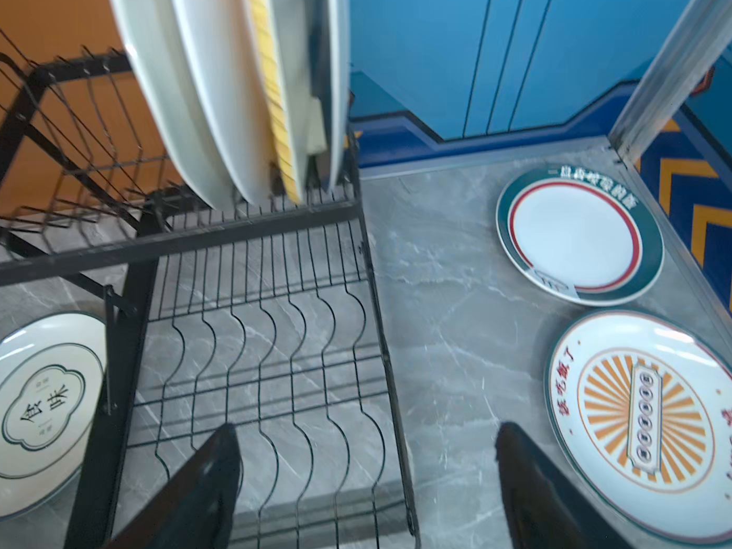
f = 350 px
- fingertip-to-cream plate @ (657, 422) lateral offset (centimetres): right: 29.5
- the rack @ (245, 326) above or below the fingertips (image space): above
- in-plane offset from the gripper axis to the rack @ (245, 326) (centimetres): left: 15.8, down: 19.8
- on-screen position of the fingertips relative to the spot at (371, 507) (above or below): above
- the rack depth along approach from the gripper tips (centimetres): 28.8
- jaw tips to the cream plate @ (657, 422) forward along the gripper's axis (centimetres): 18.6
